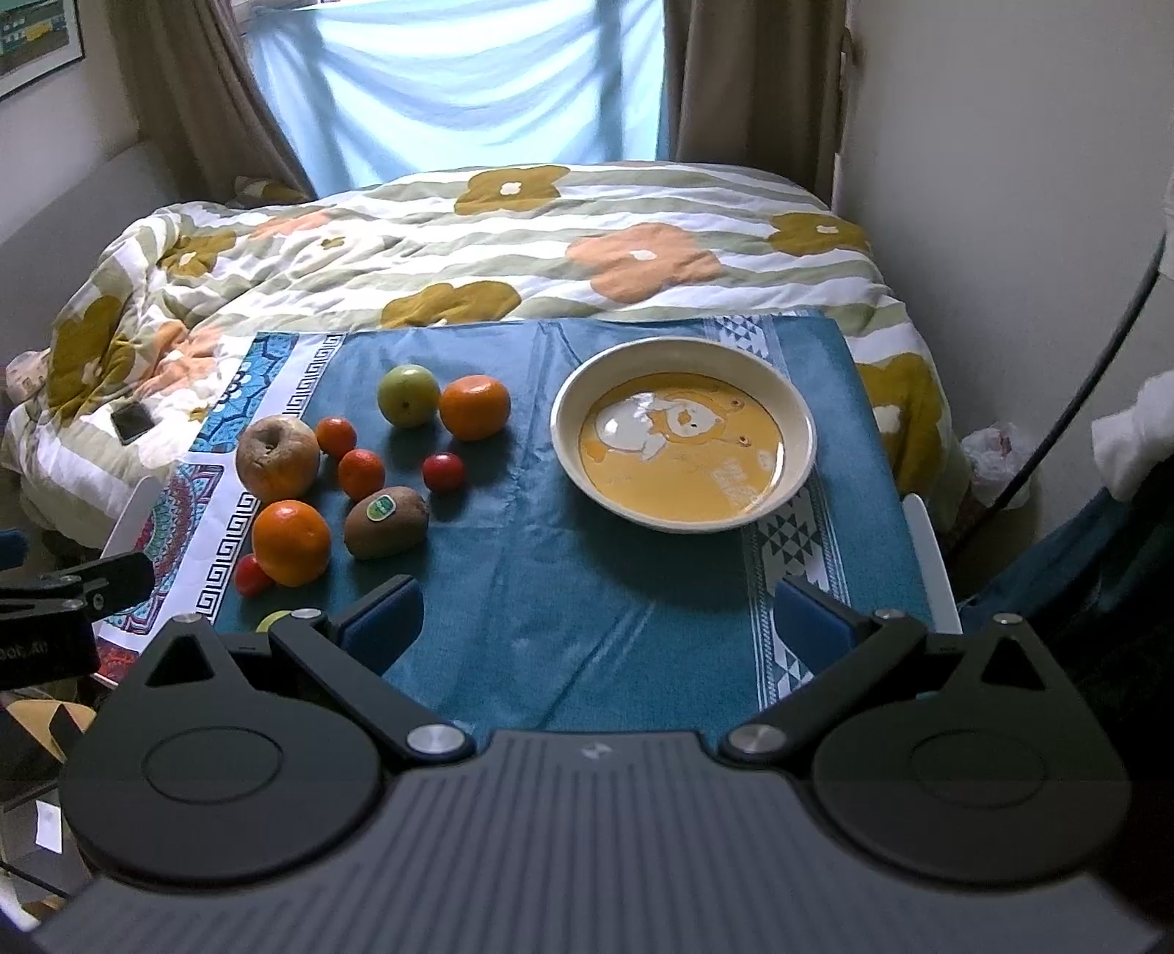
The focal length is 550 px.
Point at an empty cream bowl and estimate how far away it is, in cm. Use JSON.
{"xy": [797, 423], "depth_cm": 41.0}
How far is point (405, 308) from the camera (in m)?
0.927
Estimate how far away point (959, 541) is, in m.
0.691
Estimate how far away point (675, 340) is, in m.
0.467
